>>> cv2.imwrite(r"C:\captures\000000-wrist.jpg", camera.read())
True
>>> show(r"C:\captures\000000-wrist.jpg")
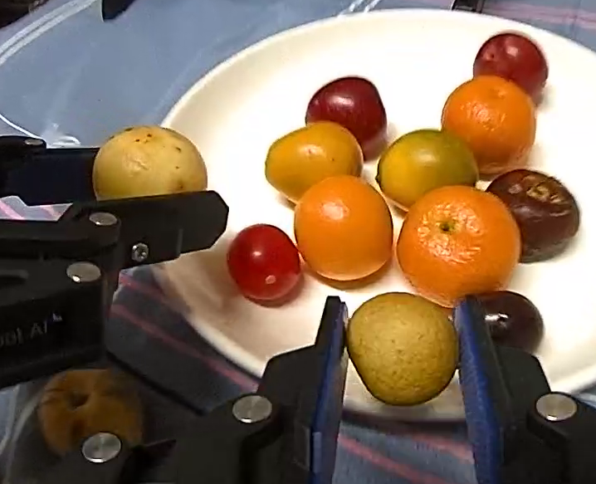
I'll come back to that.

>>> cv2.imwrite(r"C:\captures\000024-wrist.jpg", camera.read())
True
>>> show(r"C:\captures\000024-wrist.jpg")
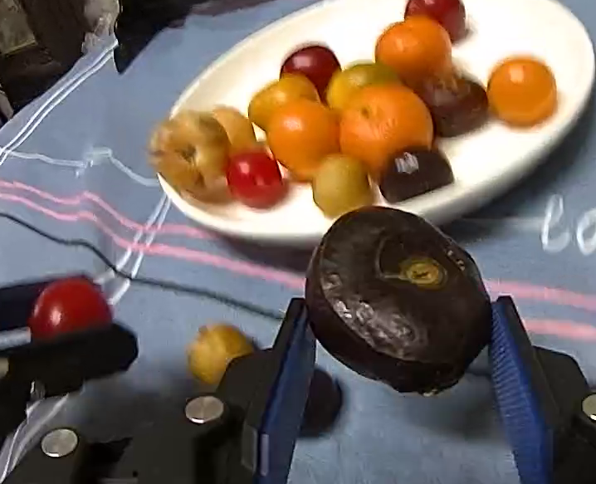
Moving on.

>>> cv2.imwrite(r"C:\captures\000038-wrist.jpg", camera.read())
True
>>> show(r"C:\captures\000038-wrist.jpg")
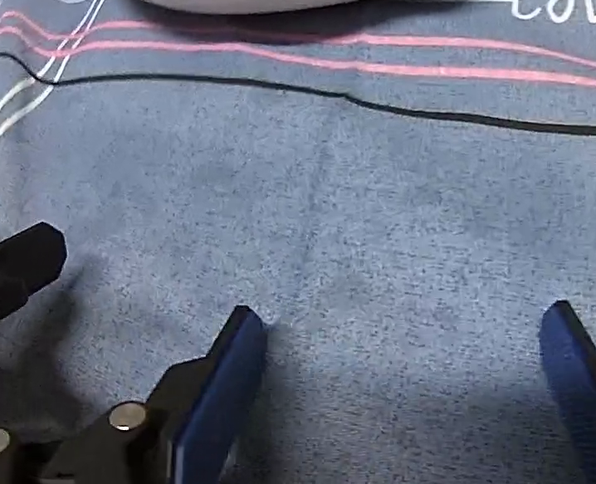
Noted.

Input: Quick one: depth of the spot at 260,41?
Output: 0.195m
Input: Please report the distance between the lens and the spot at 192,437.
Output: 0.081m
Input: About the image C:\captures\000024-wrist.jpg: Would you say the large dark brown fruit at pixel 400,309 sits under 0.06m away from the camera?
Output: nope
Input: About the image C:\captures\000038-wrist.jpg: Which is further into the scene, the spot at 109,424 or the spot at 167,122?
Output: the spot at 167,122
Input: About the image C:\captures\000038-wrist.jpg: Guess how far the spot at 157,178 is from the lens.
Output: 0.172m
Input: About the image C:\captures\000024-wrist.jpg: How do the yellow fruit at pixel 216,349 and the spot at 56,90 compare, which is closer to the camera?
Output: the yellow fruit at pixel 216,349
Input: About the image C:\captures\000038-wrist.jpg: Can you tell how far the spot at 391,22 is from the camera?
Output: 0.182m
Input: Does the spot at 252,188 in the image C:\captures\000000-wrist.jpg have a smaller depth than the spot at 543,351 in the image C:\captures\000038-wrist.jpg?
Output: nope
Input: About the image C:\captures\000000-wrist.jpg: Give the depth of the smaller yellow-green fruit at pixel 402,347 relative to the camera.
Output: 0.116m
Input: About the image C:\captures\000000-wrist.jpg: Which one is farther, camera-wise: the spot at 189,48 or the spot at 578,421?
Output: the spot at 189,48
